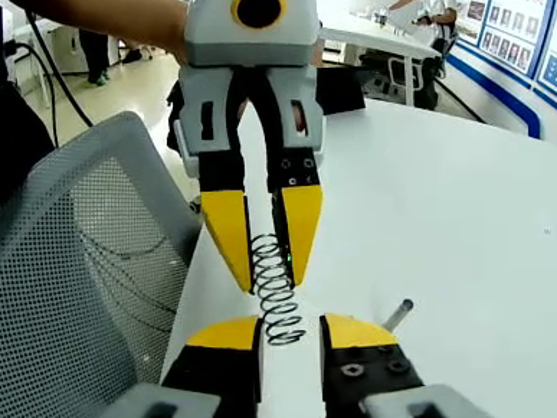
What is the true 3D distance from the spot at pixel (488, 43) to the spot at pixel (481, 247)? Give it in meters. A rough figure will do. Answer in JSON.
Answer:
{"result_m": 3.54}
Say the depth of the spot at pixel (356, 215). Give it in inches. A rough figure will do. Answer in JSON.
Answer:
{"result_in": 16}
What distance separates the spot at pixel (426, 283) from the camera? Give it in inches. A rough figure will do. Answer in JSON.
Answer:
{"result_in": 13}
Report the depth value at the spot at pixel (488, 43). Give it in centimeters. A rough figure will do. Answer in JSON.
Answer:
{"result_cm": 248}
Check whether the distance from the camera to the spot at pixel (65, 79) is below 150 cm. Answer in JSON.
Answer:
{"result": false}
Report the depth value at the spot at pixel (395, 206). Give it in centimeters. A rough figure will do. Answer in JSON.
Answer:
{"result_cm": 43}
